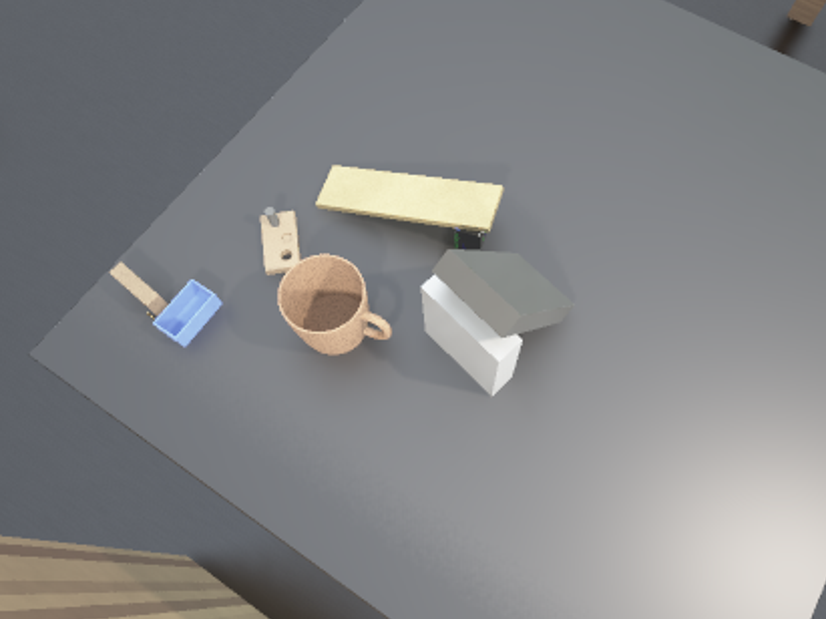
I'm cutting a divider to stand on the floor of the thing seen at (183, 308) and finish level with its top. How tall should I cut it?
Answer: About 2.6cm
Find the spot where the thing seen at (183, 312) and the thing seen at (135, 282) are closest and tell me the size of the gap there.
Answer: About 1.2cm
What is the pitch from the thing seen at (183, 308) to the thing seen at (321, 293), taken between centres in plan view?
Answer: About 17.3cm
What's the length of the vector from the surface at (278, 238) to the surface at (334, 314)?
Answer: About 12.6cm
